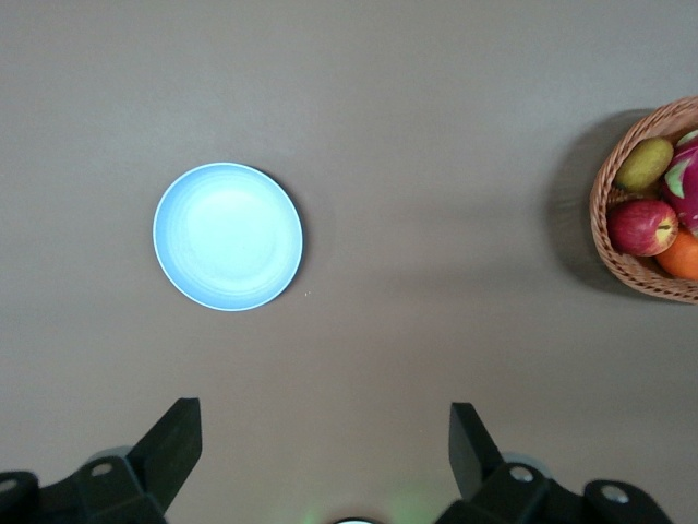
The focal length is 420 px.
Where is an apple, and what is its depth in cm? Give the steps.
Position in the image: (644, 226)
Edge pixels: (642, 200), (642, 255)
Size in pixels = 255 - 200 = 55 px
Real size ≈ 6.8 cm
Depth = focal length · real size / size in pixels = 420 · 6.8 / 55 = 51.9 cm
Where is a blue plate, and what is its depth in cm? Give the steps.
Position in the image: (226, 226)
Edge pixels: (154, 236), (301, 236)
Size in pixels = 301 - 154 = 147 px
Real size ≈ 19.8 cm
Depth = focal length · real size / size in pixels = 420 · 19.8 / 147 = 56.6 cm
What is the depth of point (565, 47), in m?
0.530
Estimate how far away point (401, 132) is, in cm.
55.3
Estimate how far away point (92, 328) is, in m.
0.614
